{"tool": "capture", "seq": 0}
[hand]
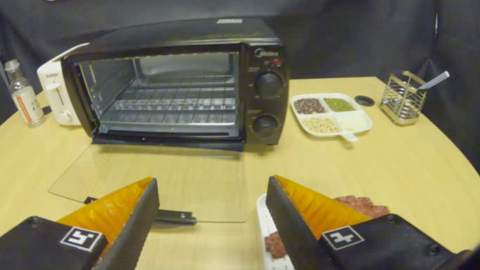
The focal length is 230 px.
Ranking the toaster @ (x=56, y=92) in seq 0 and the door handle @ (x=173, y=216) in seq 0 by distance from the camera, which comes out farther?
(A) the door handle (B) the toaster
B

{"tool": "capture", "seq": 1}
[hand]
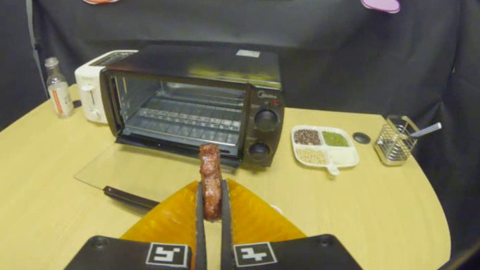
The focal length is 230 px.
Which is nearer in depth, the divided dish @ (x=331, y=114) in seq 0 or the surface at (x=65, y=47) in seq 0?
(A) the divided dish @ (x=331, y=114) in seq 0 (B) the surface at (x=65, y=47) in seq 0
A

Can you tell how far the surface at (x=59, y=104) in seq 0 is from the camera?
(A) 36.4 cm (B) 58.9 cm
A

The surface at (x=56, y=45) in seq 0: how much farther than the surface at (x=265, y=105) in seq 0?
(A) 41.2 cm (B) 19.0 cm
B

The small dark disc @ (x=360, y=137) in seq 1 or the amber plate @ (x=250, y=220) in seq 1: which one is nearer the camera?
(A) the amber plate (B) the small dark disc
A

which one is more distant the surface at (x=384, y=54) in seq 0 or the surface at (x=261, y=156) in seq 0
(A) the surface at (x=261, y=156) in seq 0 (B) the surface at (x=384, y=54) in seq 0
B

